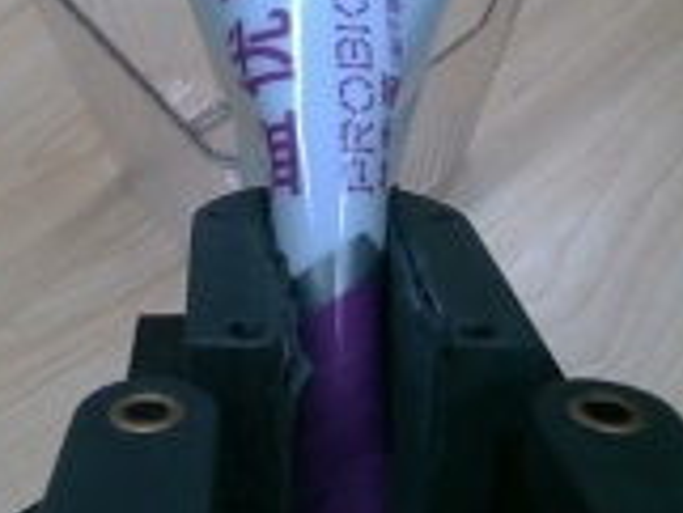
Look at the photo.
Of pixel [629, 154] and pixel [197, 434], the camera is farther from pixel [629, 154].
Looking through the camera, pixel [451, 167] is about 13 inches away.
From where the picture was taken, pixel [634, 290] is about 12 inches away.
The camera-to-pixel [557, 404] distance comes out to 3 inches.
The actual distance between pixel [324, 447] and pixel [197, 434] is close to 1 inch.
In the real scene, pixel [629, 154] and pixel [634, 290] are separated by 2 inches, point to point.
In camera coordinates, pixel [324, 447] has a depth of 4 inches.
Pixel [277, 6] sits 3 inches from the camera.
